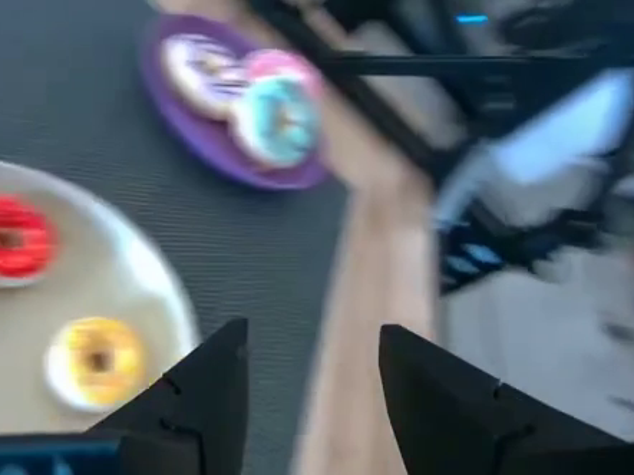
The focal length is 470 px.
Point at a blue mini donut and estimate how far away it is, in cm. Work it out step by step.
Location: (277, 112)
Opposite edges: (276, 76), (276, 167)
Apparent size = 167 − 76 = 91 px
Actual size ≈ 9.1 cm
Distance from the camera = focal length × actual size ÷ apparent size = 470 × 9.1 ÷ 91 = 47.0 cm
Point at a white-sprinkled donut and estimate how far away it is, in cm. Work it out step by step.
Location: (204, 68)
Opposite edges: (163, 48), (238, 97)
Apparent size = √((238 − 163)² + (97 − 48)²) = 90 px
Actual size ≈ 8.0 cm
Distance from the camera = focal length × actual size ÷ apparent size = 470 × 8.0 ÷ 90 = 41.8 cm
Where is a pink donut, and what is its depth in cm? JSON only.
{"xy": [267, 62], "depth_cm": 46.7}
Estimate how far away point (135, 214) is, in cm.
35.2
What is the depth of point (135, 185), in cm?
36.8
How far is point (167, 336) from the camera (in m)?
0.285
